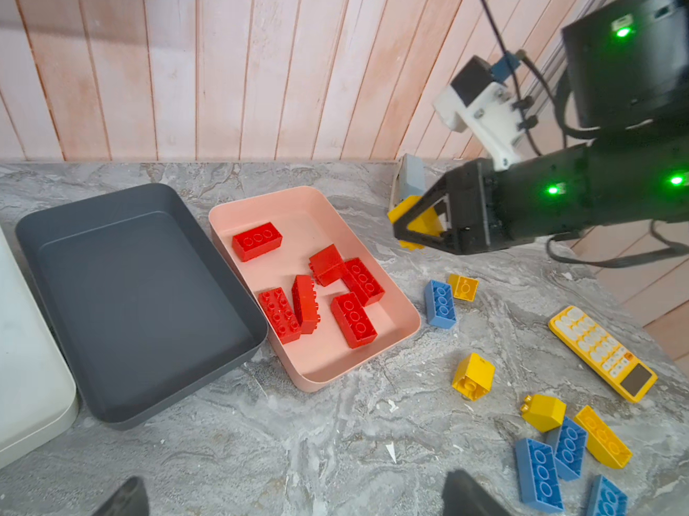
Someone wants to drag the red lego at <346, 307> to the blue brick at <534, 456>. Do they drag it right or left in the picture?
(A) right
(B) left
(A)
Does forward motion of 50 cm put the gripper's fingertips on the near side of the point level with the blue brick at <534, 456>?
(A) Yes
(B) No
(B)
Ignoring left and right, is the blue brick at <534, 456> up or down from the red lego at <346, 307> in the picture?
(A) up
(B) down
(B)
